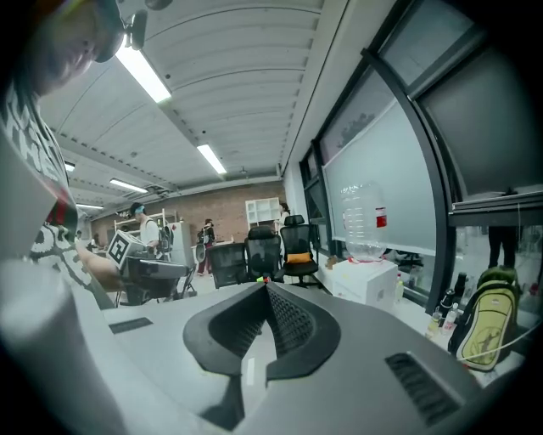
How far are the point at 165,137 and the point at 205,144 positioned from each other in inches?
29.18

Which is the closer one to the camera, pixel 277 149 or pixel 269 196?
pixel 277 149

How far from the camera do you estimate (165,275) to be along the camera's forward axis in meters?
0.203

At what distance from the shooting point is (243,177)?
400.2cm

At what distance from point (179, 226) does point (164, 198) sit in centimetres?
145.8

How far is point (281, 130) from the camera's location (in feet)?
7.117

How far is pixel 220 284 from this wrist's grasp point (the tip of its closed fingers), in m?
1.750

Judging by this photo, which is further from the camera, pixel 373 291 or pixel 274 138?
pixel 274 138

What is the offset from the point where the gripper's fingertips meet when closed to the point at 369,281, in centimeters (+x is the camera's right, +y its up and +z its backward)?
(47.8, -24.8, -37.5)

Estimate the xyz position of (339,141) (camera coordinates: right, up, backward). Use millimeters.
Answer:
(959, 1066, -1485)

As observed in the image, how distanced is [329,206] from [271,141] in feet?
5.919

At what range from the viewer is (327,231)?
2085 millimetres

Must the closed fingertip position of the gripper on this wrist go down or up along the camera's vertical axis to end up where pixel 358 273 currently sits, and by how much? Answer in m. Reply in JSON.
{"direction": "down", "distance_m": 0.241}

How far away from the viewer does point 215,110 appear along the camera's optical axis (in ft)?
4.797

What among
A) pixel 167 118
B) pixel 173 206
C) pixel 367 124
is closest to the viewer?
pixel 367 124

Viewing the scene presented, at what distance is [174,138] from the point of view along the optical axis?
1662 millimetres

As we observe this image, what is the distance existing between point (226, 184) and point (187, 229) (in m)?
1.892

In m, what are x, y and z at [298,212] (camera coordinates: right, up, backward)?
(0.650, 0.131, -2.945)

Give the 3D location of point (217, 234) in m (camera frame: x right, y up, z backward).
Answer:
(-1.658, -0.491, -3.823)

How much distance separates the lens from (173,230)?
3223 mm

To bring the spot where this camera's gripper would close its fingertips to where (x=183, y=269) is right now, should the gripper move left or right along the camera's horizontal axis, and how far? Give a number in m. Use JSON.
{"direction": "left", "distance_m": 0.176}

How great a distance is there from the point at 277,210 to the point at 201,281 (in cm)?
281.4

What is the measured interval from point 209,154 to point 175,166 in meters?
1.364

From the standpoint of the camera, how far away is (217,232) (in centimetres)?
382.7

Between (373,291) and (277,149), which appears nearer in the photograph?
(373,291)

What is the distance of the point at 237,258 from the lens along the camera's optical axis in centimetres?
161.1

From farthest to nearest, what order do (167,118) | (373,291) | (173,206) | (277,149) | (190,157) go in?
(173,206)
(277,149)
(190,157)
(167,118)
(373,291)
